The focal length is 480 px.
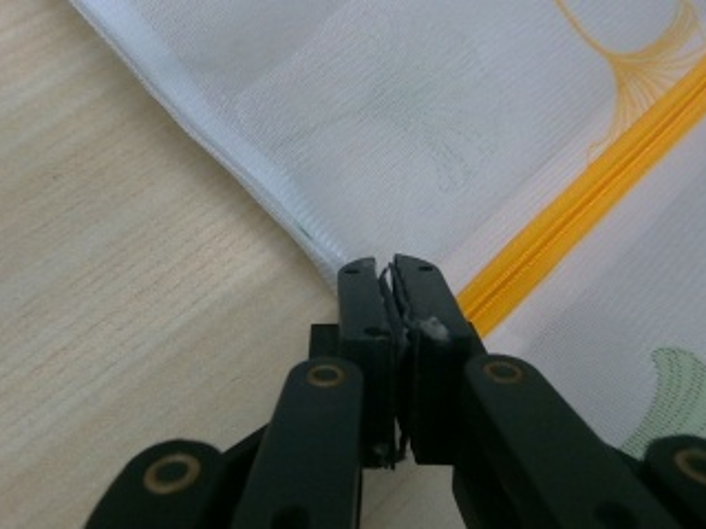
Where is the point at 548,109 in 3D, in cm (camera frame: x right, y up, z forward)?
(5.6, 4.5, 13.7)

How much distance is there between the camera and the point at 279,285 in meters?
0.114

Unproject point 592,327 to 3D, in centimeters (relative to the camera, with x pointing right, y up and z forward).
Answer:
(6.3, -1.7, 12.7)

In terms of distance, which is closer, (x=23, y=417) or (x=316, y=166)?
(x=23, y=417)

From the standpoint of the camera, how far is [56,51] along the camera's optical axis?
0.117 meters

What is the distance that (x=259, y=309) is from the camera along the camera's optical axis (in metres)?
0.112

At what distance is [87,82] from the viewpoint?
0.117 m

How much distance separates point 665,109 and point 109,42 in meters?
0.160

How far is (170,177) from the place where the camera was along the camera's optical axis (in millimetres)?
116

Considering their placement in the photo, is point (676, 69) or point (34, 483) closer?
point (34, 483)

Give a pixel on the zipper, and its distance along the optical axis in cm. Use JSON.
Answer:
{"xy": [629, 144], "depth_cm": 14.2}

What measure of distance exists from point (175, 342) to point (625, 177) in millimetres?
131

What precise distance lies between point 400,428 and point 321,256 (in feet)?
0.160

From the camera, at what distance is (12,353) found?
0.100 metres

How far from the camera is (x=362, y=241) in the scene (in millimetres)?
119

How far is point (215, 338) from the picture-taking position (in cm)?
10.9

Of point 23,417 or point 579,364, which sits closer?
point 23,417

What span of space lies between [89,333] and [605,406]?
120 mm
